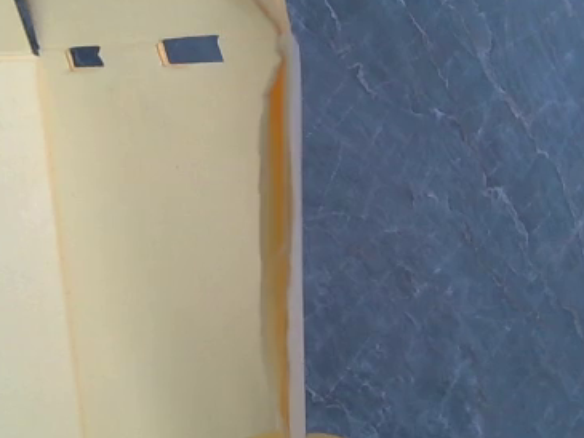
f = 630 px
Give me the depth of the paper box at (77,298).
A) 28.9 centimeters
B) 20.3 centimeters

B

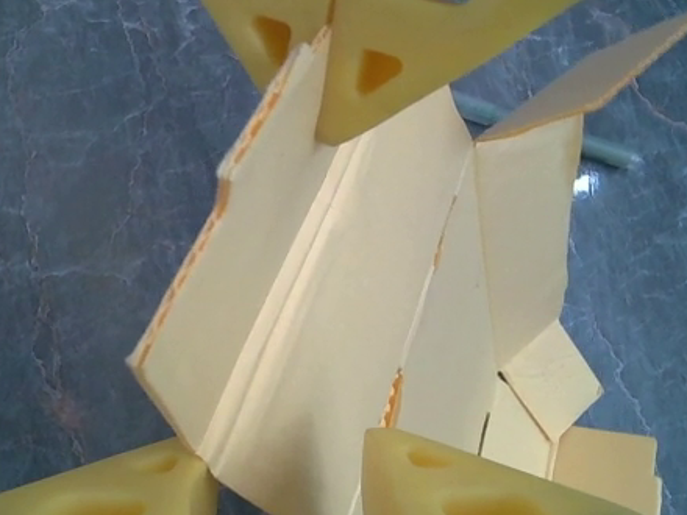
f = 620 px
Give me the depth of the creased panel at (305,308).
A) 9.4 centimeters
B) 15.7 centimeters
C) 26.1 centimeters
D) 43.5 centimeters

A

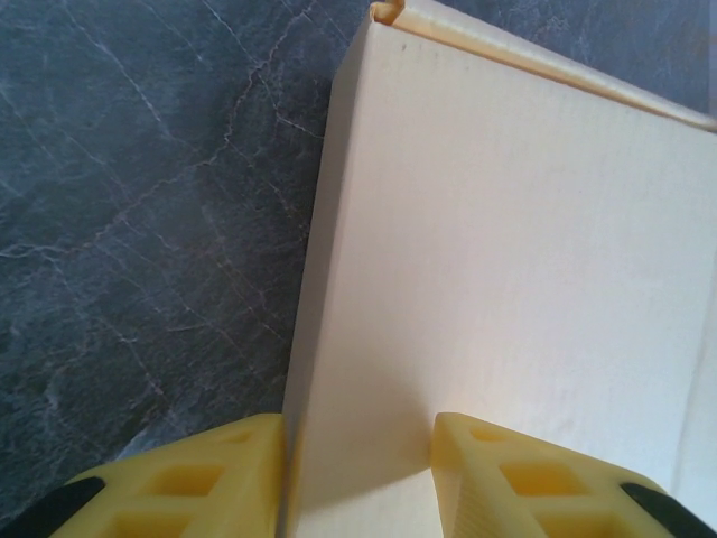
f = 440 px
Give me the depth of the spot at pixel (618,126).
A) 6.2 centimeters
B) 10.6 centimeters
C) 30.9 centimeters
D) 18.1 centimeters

B

